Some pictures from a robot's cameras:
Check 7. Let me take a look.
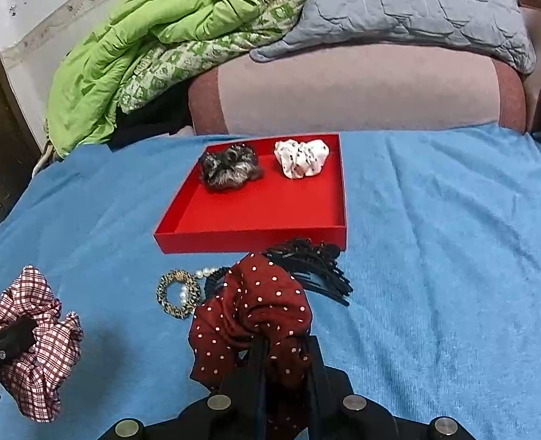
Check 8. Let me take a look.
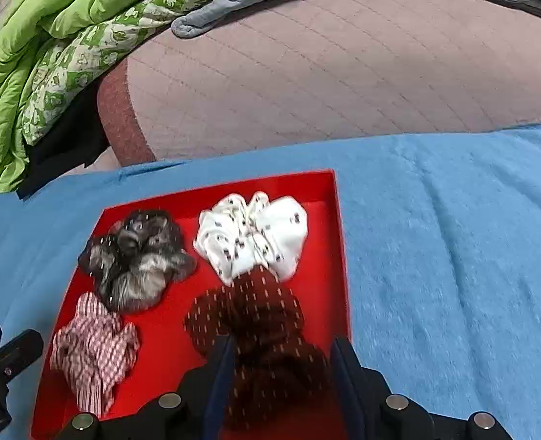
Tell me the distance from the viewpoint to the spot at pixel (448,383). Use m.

The camera is 0.139 metres from the spot at pixel (448,383).

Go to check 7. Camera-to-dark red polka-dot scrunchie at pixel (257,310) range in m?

Around 0.117 metres.

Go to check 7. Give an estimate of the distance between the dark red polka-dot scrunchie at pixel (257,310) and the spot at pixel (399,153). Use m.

My estimate is 0.448 metres.

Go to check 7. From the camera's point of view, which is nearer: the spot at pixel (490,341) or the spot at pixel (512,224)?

The spot at pixel (490,341) is closer to the camera.

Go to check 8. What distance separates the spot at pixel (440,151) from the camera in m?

It's 0.291 metres away.

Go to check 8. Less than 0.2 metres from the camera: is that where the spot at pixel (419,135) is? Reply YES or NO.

NO.

